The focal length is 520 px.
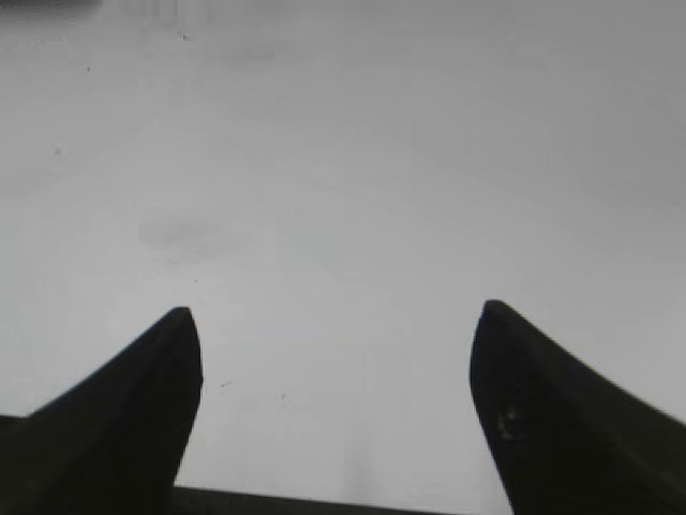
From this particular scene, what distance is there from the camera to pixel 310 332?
0.995ft

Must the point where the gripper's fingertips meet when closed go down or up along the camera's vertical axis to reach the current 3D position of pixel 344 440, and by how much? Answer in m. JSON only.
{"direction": "down", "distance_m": 0.082}

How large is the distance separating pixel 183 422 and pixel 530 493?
67mm

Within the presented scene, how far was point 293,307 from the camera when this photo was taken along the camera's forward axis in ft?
1.012

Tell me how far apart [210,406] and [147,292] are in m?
0.076

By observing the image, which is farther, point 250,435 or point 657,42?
point 657,42

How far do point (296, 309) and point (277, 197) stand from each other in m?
0.074

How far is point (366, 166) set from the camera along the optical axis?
1.144 feet

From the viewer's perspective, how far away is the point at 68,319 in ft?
0.979

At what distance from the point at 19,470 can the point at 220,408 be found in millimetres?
232

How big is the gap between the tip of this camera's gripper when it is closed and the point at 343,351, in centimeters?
18.3

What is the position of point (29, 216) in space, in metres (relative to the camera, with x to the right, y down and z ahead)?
(-0.191, -0.013, 0.321)

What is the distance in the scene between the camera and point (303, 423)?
0.283 m

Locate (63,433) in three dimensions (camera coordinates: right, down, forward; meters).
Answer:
(-0.038, 0.027, 0.072)

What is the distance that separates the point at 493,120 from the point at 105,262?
270 millimetres

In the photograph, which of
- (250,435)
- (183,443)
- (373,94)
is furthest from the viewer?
(373,94)

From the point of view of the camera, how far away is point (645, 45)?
0.406 meters

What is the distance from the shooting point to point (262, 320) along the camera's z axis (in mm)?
304

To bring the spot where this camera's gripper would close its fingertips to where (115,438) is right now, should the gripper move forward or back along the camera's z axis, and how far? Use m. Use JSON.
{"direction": "back", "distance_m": 0.044}

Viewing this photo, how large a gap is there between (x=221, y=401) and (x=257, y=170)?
14.5 cm

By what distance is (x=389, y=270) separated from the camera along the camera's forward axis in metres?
0.321

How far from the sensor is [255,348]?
0.977 ft

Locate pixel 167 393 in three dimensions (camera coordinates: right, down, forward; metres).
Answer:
(-0.033, 0.029, 0.098)

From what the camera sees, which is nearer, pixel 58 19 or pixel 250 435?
pixel 250 435

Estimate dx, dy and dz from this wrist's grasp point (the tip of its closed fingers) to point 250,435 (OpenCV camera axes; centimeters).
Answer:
(-4.9, 7.9, 15.8)

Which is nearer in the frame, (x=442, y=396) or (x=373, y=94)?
(x=442, y=396)

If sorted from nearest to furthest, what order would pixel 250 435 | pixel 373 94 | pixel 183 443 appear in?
pixel 183 443 → pixel 250 435 → pixel 373 94
